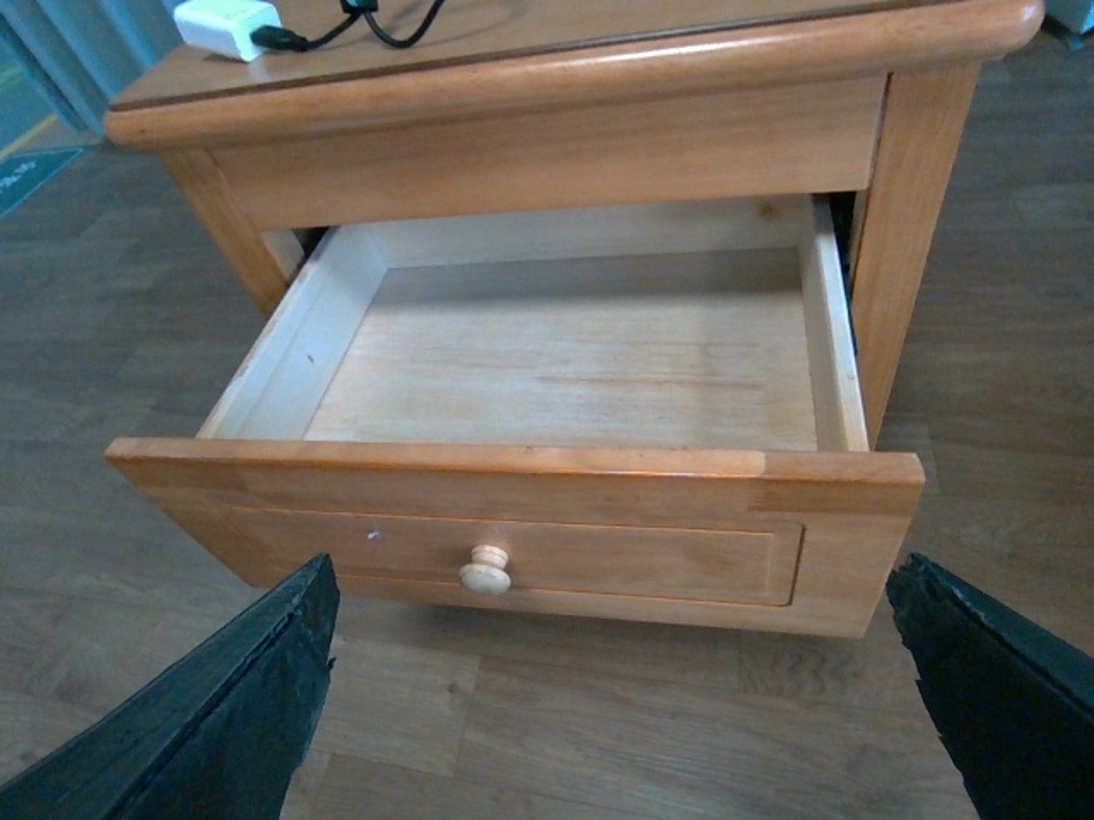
Looking at the picture, what's the actual width of the round wooden knob, in millimetres? No need to be exact.
21
Camera-wise, the charger at [214, 35] or the round wooden knob, which is closer?
round wooden knob
Calculate the distance from the round wooden knob at [484, 576] to the charger at [214, 35]. Measure in millimetres. No need to be exact.
344
